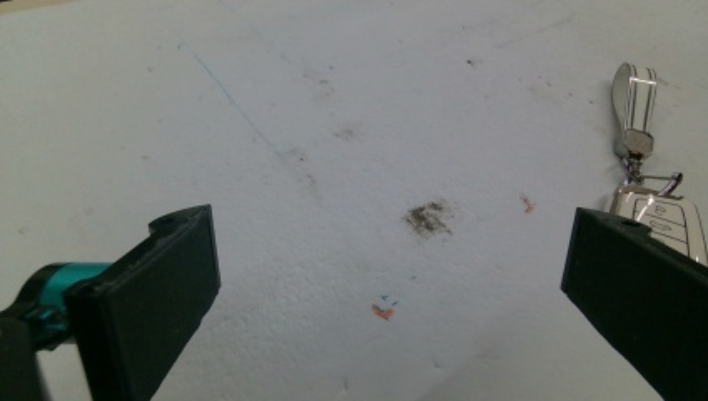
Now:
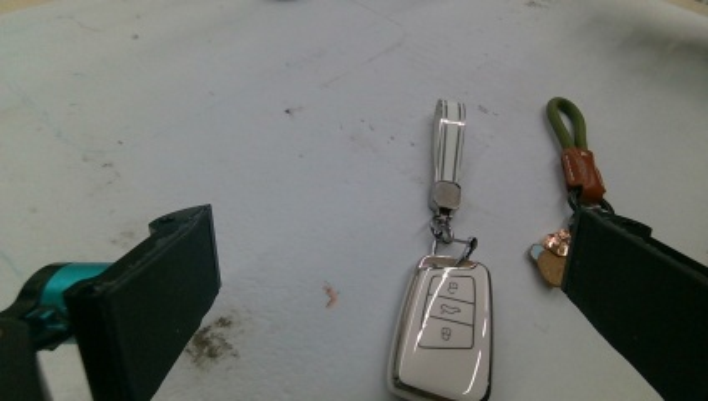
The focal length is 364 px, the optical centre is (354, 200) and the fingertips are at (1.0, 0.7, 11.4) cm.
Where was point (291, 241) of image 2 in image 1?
[486, 158]
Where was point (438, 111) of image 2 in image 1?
[621, 74]
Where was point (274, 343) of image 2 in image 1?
[482, 230]
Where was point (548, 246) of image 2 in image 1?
out of view
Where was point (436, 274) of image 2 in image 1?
[640, 198]
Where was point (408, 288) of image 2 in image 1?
[609, 205]
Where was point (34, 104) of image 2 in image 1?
[262, 34]
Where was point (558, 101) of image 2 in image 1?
out of view
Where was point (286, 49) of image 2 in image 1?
[460, 15]
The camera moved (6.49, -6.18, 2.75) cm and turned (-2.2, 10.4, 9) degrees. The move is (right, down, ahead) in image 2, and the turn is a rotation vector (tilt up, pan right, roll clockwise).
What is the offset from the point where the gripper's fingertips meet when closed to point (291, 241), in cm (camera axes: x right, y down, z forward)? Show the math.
Same point in image 1: (486, 158)
Lens distortion: small
Corrected for the turn = (486, 158) rotated by (2.2, -10.4, -9) degrees = (407, 132)
Disparity in x = 407 − 291 = 116 px
Pixels from centre = 407 − 354 = 53 px
Depth = (focal length × move right − pixels from centre × move ahead) / disparity = (364 × 6.49 − 53 × 2.75) / 116 = (2362.36 − 145.75) / 116 = 2216.61 / 116 = 19.1 cm
Right of the camera = (x − centre x) × depth / focal length = (291 − 354) × 19.1 / 364 = -3.3 cm
Down from the camera = (y − centre y) × depth / focal length = (241 − 200) × 19.1 / 364 = 2.2 cm
From the fingertips = (right, down, depth) − fingertips = (-3.3, 2.2, 19.1) − (1.0, 0.7, 11.4) = (-4.3, 1.5, 7.7) cm
Between the fingers? no
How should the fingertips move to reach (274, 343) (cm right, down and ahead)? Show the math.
Same point in image 1: (482, 230)
Lens distortion: small
Corrected for the turn = (482, 230) rotated by (2.2, -10.4, -9) degrees = (413, 201)
Disparity in y = 201 − 343 = -142 px
Pixels from centre = 201 − 200 = 1 px
Depth = (focal length × move down − pixels from centre × move ahead) / disparity = (364 × (-6.18) − 1 × 2.75) / (-142) = (-2249.52 − 2.75) / (-142) = -2252.27 / (-142) = 15.9 cm
Right of the camera = (x − centre x) × depth / focal length = (274 − 354) × 15.9 / 364 = -3.5 cm
Down from the camera = (y − centre y) × depth / focal length = (343 − 200) × 15.9 / 364 = 6.2 cm
From the fingertips = (right, down, depth) − fingertips = (-3.5, 6.2, 15.9) − (1.0, 0.7, 11.4) = (-4.5, 5.5, 4.5) cm
Between the fingers? no
